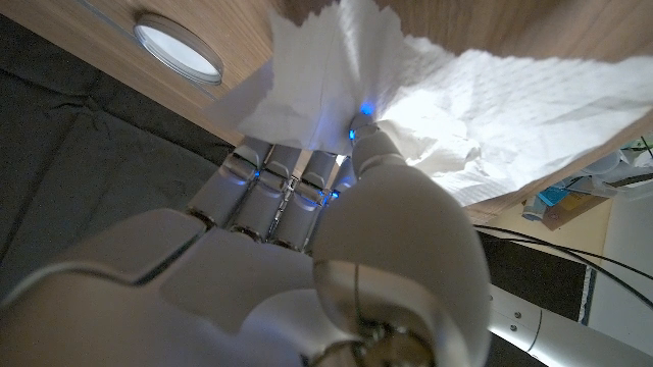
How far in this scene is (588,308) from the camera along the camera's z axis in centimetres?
128.9

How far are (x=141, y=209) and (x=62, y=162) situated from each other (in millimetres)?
190

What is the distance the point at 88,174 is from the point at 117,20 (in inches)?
18.24

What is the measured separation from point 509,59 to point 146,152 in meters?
0.751

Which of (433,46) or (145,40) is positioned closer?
(433,46)

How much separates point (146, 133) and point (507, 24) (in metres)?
0.736

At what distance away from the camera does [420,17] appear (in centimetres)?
12.5

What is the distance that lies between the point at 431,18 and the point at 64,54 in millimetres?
666

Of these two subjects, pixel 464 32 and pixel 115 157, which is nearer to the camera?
pixel 464 32

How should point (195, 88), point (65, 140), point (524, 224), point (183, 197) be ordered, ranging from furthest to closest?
point (524, 224), point (183, 197), point (65, 140), point (195, 88)

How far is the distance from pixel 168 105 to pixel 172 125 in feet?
0.509

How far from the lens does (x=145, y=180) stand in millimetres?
627

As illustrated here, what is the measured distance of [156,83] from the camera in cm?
38.8

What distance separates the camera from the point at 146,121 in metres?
0.585

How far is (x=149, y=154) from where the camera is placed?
0.614 m

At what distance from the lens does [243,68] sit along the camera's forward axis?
24.6cm

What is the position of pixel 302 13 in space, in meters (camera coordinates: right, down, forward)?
(-0.013, -0.109, 0.153)

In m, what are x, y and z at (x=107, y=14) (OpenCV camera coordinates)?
(-0.221, -0.166, 0.233)

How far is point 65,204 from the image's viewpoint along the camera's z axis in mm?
516

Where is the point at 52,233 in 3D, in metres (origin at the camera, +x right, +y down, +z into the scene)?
(-0.613, 0.095, 0.515)

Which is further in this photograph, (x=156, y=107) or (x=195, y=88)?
(x=156, y=107)

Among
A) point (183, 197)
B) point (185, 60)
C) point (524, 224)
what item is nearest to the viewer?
point (185, 60)

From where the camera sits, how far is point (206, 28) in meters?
0.202
